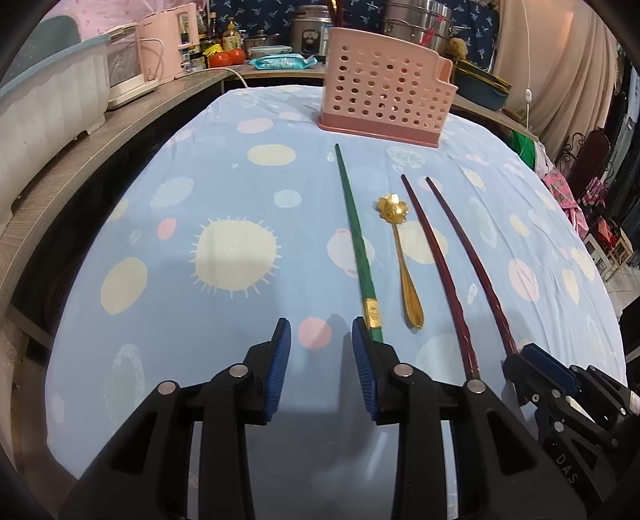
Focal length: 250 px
Looking at this photo, what's the depth of pixel (488, 88)? Use cm. Roughly is fine. 55 centimetres.
What is the distance between the camera and pixel (459, 113)? Use cm. Roughly is fine. 62 centimetres.
Quick one: depth of pixel (155, 97)? Use cm. Roughly is fine. 34 centimetres.
is pixel (176, 371) further away than 24 centimetres from cam
Yes or no? No.
Do you think pixel (242, 408) or pixel (141, 96) is closer to the camera? Pixel (242, 408).
